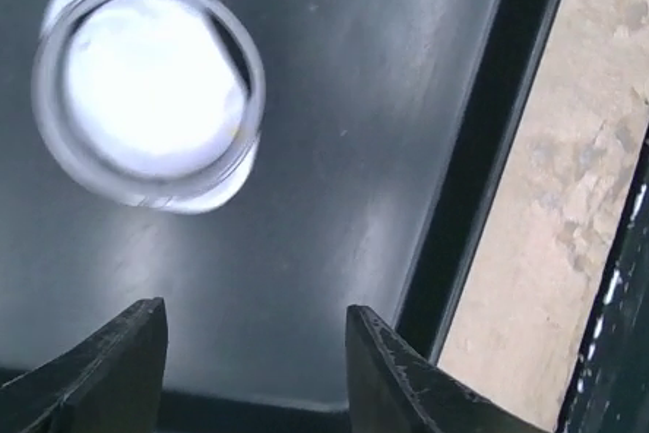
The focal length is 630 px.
Scanning the image from right to left, would you reach the round white dumpling wrapper seen at x=141, y=82 after or before the gripper? Answer in JSON. Answer: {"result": "after"}
A crop window starts centred on the image; to move it farther from the round white dumpling wrapper seen at x=141, y=82, should it slide right or left? Answer in JSON. Answer: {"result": "right"}
